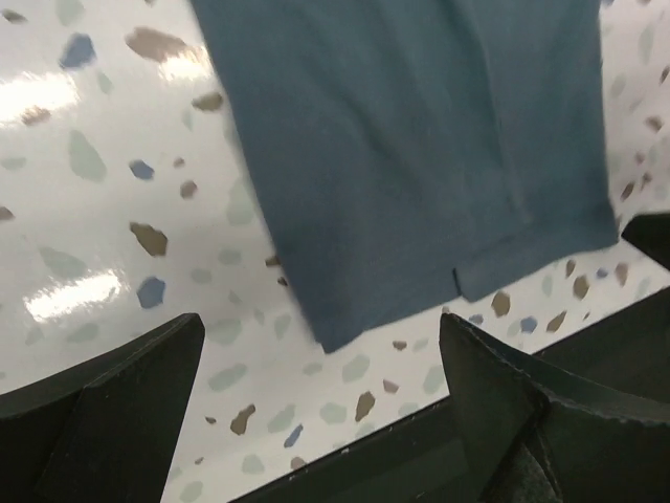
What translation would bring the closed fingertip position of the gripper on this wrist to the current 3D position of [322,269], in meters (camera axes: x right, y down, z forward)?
(-0.002, -0.016, 0.070)

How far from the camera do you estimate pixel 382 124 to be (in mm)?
209

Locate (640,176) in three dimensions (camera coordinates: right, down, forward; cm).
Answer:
(21.0, -5.5, 28.4)

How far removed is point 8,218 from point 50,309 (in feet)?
0.138

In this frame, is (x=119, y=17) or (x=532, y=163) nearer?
(x=119, y=17)

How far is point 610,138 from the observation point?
26.6 cm

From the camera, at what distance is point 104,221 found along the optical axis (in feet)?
0.582

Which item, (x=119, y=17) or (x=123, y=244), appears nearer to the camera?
(x=119, y=17)

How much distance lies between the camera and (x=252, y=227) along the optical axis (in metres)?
0.201

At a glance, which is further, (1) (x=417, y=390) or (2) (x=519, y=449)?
(1) (x=417, y=390)

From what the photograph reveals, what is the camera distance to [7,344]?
0.580ft

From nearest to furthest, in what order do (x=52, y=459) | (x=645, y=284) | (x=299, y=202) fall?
(x=52, y=459) < (x=299, y=202) < (x=645, y=284)

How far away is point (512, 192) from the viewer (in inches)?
9.75

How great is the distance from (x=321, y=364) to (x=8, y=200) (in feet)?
0.542

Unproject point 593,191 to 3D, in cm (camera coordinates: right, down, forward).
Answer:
(16.8, -4.2, 27.0)

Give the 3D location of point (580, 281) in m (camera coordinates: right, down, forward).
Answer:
(0.171, 0.019, 0.290)

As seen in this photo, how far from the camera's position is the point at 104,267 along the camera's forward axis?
0.182 m

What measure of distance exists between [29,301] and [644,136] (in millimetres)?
372

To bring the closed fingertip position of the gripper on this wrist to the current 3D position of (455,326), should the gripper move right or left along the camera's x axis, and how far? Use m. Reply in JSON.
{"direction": "right", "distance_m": 0.044}

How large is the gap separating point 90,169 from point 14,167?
0.027 m

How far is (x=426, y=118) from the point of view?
216 mm

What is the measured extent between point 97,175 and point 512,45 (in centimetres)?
22.1

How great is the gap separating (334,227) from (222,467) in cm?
14.9

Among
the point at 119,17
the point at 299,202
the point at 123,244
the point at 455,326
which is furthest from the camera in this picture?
the point at 299,202

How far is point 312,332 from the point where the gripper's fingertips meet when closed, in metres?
0.080

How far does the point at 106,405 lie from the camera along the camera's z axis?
8.6 cm

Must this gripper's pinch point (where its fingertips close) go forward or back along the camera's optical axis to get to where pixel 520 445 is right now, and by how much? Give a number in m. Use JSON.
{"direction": "back", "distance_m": 0.065}
